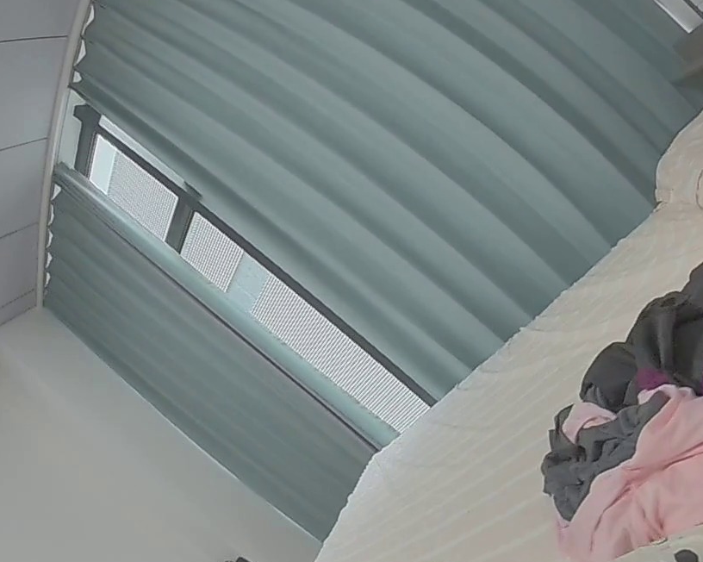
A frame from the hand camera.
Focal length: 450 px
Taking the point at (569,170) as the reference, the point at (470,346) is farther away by 36 centimeters.
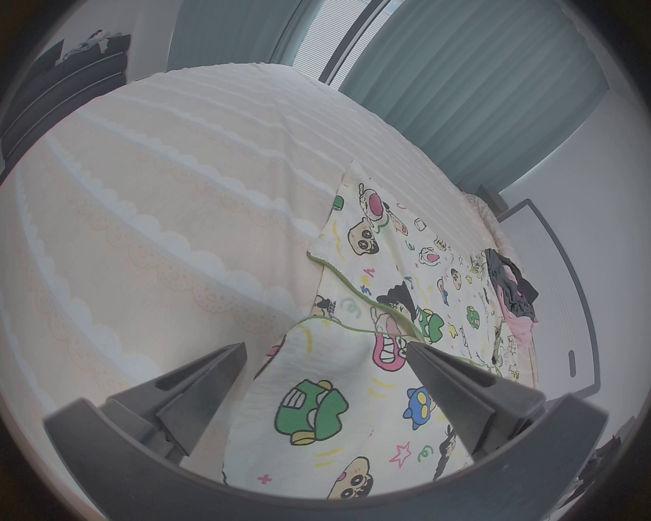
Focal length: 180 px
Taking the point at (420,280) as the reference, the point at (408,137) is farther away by 89 centimeters.
